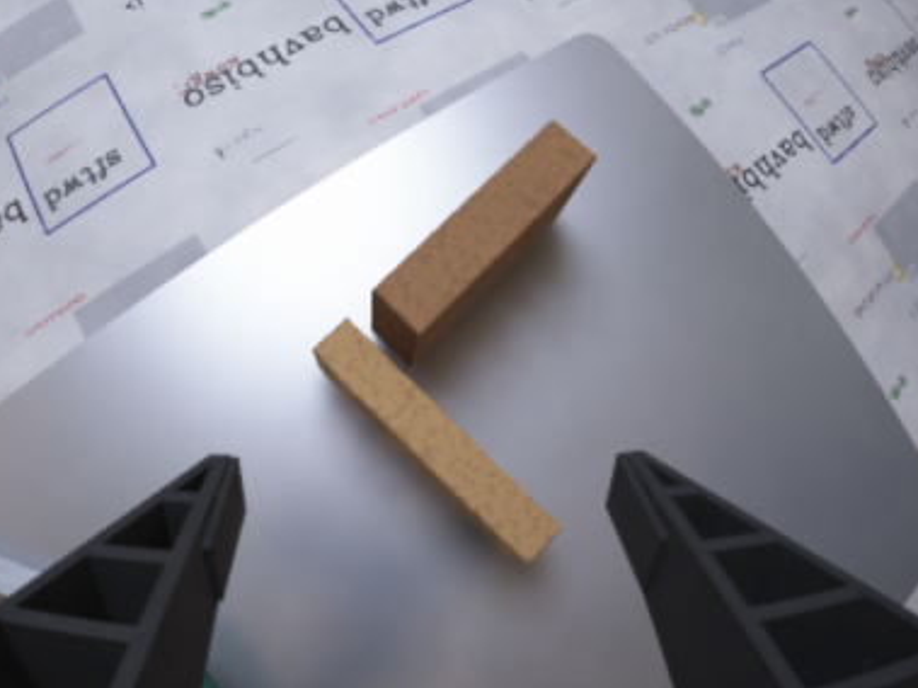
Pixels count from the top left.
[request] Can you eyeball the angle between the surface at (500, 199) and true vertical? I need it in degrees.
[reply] 90°.
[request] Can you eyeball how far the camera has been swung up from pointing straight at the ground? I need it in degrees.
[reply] 15°.
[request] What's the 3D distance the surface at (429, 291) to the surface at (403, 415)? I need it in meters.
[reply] 0.043 metres.
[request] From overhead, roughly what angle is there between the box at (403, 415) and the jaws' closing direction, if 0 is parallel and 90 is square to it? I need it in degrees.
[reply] 45°.
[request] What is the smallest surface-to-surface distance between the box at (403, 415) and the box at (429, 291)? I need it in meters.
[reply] 0.009 metres.
